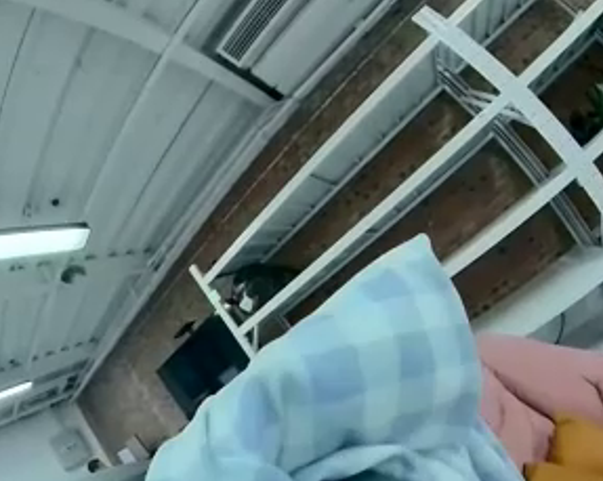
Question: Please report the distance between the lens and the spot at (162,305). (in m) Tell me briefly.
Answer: The spot at (162,305) sits 3.37 m from the camera.

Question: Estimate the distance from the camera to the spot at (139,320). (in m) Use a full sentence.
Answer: Seen from the camera, the spot at (139,320) lies at a depth of 3.59 m.

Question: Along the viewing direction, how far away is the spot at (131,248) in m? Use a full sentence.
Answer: Relative to the camera, the spot at (131,248) sits at a depth of 3.15 m.

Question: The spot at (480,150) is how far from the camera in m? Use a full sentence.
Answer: Seen from the camera, the spot at (480,150) lies at a depth of 2.11 m.

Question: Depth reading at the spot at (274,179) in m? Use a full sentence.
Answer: Along the camera's viewing axis, the spot at (274,179) is 2.73 m out.

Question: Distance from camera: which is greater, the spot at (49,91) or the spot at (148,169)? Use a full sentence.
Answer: Given the spot at (49,91) and the spot at (148,169), the farther one from the lens is the spot at (148,169).

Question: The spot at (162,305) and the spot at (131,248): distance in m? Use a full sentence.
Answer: The 3D distance between the spot at (162,305) and the spot at (131,248) comes to 0.76 m.

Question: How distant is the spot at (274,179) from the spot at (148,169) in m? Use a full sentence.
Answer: From the spot at (148,169) to the spot at (274,179) it is 1.06 m.

